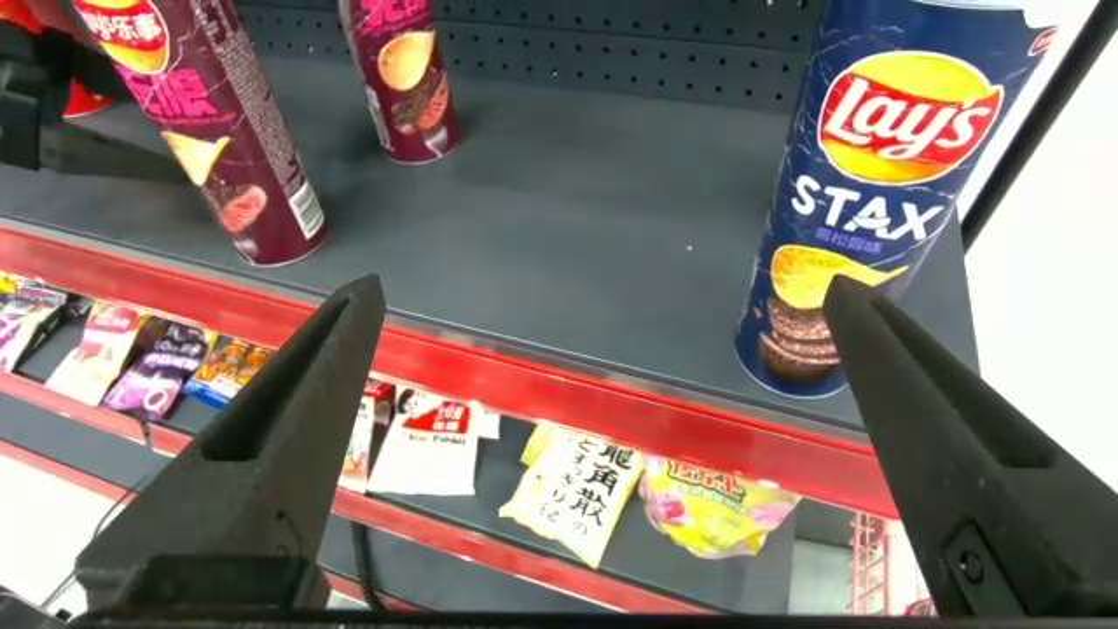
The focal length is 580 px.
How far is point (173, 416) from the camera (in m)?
0.816
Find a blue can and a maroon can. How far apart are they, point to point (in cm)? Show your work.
Blue can: at (921, 63), depth ≈ 16.5 cm
Maroon can: at (177, 44), depth ≈ 28.0 cm
Difference across the image ≈ 29.3 cm
Depth difference = 28.0 − 16.5 = 11.5 cm
Straight-line distance = √(difference across the image² + depth difference²) = √(29.3² + 11.5²) = 31.5 cm
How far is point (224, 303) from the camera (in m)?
0.402
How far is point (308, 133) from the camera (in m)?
0.522
